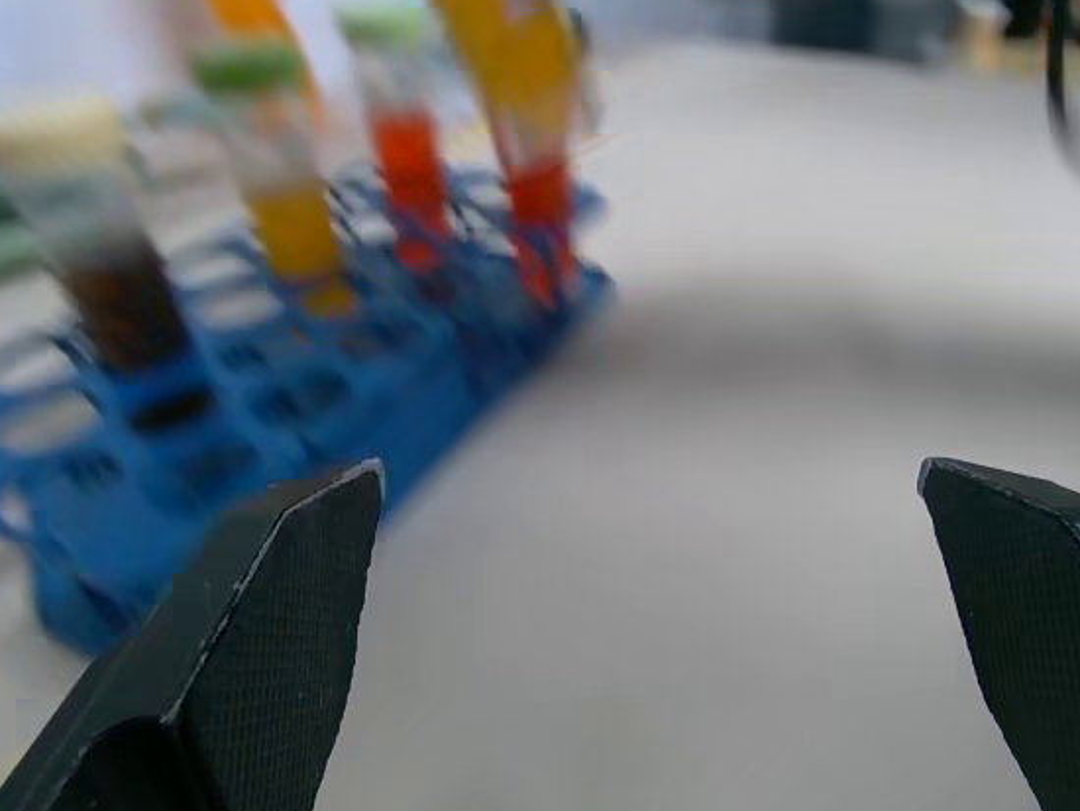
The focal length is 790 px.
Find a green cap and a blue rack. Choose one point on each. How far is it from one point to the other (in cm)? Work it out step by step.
Green cap: at (256, 63), depth ≈ 23.9 cm
Blue rack: at (387, 381), depth ≈ 22.7 cm
Offset in the image plane ≈ 10.8 cm
Depth offset = 23.9 - 22.7 = 1.2 cm
Straight-line distance = sqrt(offset in the image plane^2 + depth offset^2) = sqrt(10.8^2 + 1.2^2) = 10.9 cm
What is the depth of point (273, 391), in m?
0.228
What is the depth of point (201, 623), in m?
0.062
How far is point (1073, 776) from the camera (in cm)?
7.2
